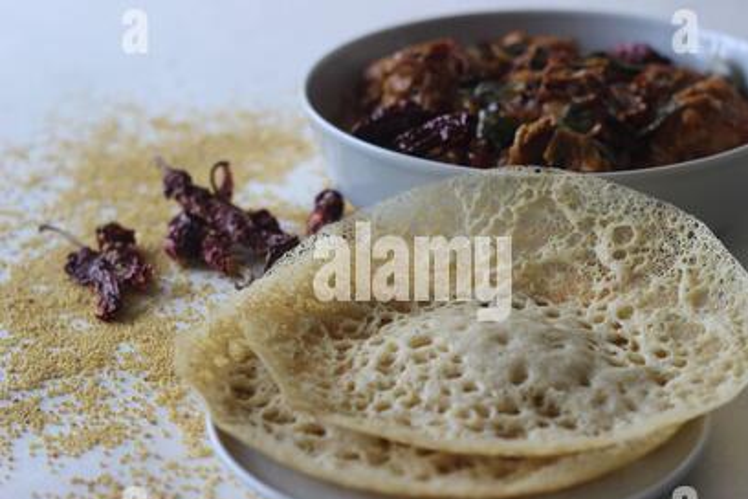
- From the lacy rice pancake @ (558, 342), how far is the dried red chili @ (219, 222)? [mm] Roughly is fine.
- 209 millimetres
